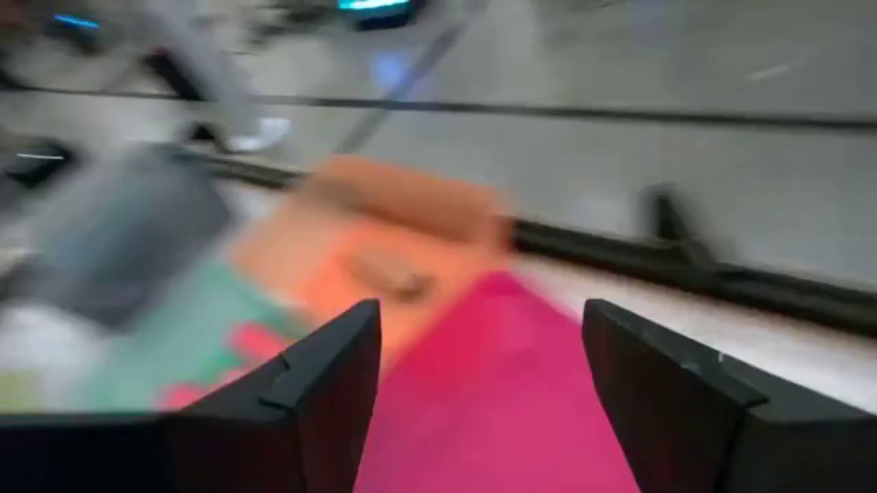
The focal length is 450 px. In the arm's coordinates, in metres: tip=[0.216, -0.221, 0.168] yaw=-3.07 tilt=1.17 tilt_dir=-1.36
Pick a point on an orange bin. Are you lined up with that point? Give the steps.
Orange bin: at (398, 240)
Spot straight below the gripper: below the picture
Error right in the picture ≈ -0.098 m
Error up in the picture ≈ 0.214 m
Picture right, in the arm's axes = (cos(yaw), sin(yaw)) = (cos(-3.07), sin(-3.07)) = (-0.997, -0.072)
Picture up, in the arm's axes = (-sin(yaw), cos(yaw)) = (0.072, -0.997)
Move = error right × picture right + error up × picture up = -0.098 × (-0.997, -0.072) + 0.214 × (0.072, -0.997) = (0.113, -0.206) m
Goal = tip + move = (0.216, -0.221) + (0.113, -0.206) = (0.329, -0.427) m
Length of the move = √(0.113² + (-0.206)²) = 0.235 m
Lined up (within 0.02 m)? 0.235 ≥ 0.02, so no
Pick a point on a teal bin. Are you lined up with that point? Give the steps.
Teal bin: at (206, 341)
Spot straight below the gripper: below the picture
Error right in the picture ≈ -0.278 m
Error up in the picture ≈ 0.152 m
Picture right, in the arm's axes = (cos(yaw), sin(yaw)) = (cos(-3.07), sin(-3.07)) = (-0.997, -0.072)
Picture up, in the arm's axes = (-sin(yaw), cos(yaw)) = (0.072, -0.997)
Move = error right × picture right + error up × picture up = -0.278 × (-0.997, -0.072) + 0.152 × (0.072, -0.997) = (0.288, -0.132) m
Goal = tip + move = (0.216, -0.221) + (0.288, -0.132) = (0.504, -0.353) m
Length of the move = √(0.288² + (-0.132)²) = 0.317 m
Lined up (within 0.02 m)? 0.317 ≥ 0.02, so no
